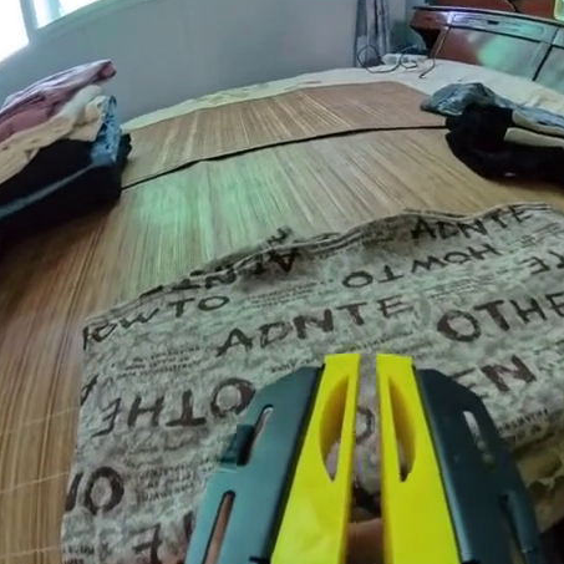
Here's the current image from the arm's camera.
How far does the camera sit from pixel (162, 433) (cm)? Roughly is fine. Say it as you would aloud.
twenty-five centimetres

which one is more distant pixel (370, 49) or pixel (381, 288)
pixel (370, 49)

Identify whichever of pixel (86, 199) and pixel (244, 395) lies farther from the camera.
pixel (86, 199)

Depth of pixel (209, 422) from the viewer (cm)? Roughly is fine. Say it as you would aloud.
twenty-five centimetres

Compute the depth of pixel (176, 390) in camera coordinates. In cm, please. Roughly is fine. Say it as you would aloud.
twenty-nine centimetres

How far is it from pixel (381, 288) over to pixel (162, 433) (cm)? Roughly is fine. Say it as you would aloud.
twenty-five centimetres

